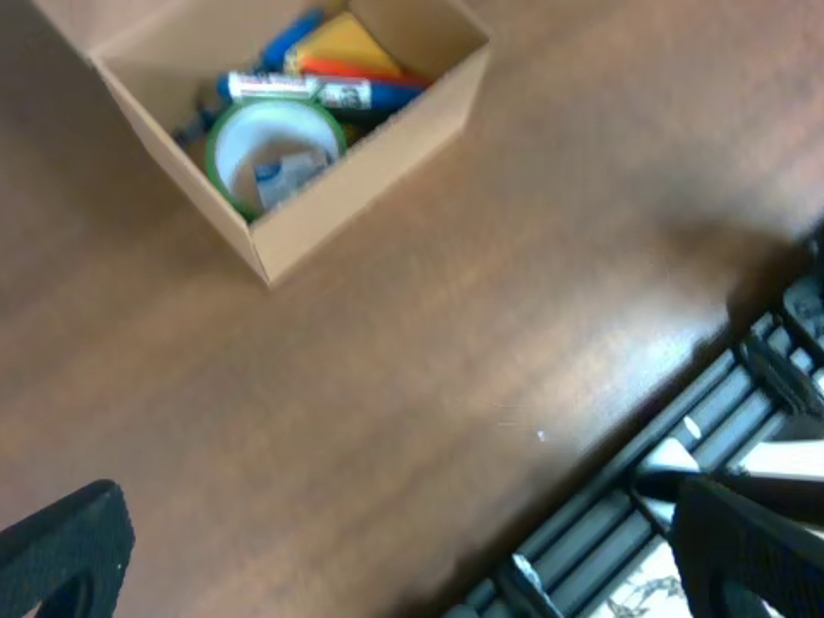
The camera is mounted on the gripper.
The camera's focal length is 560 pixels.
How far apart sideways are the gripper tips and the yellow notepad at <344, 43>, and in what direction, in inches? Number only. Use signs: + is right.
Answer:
-1.9
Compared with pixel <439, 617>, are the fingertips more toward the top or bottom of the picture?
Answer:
top
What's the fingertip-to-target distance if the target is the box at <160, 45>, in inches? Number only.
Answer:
13.1
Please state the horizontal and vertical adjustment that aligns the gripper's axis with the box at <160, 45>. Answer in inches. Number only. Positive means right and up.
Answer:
-5.8, 2.7
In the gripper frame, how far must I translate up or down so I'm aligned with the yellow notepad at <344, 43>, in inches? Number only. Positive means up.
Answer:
2.7
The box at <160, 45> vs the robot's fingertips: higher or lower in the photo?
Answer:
higher
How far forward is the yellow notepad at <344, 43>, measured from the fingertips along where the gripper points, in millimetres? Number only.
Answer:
391
